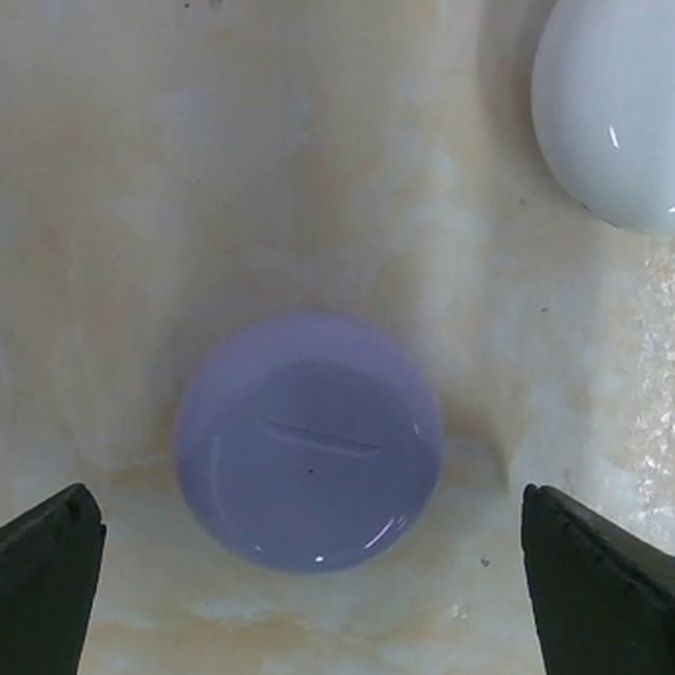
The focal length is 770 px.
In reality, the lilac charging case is 47 millimetres wide.
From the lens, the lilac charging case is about 132 millimetres away.
